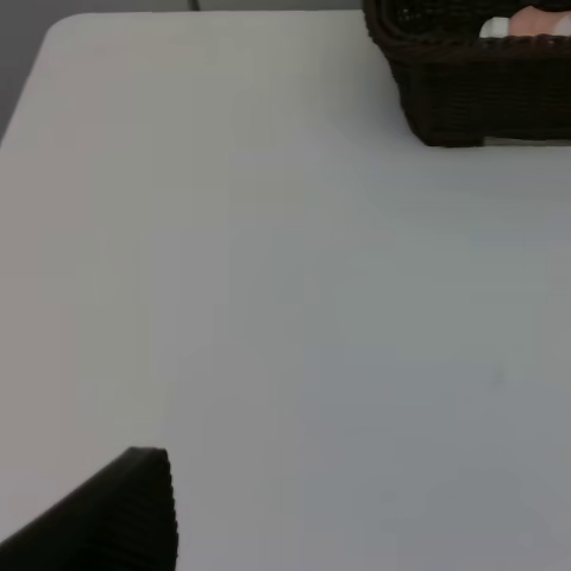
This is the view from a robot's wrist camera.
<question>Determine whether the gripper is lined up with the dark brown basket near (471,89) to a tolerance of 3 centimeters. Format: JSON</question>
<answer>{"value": false}</answer>
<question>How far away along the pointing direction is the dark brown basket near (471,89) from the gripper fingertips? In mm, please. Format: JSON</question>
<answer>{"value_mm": 394}</answer>
